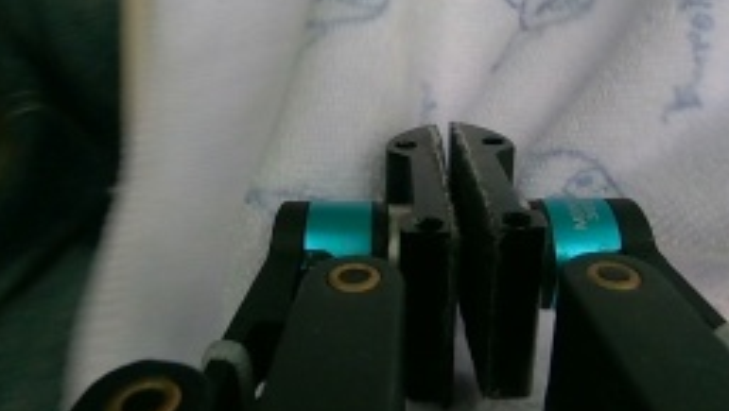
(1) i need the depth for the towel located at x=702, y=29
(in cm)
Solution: Around 12.2 centimeters
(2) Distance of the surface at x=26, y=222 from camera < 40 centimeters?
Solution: Yes
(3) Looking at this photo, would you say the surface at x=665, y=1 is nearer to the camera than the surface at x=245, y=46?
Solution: Yes
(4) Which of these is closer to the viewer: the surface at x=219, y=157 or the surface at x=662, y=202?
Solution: The surface at x=662, y=202
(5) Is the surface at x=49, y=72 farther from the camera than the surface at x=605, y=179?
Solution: Yes
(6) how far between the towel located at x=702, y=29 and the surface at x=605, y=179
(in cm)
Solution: Around 3.7 centimeters
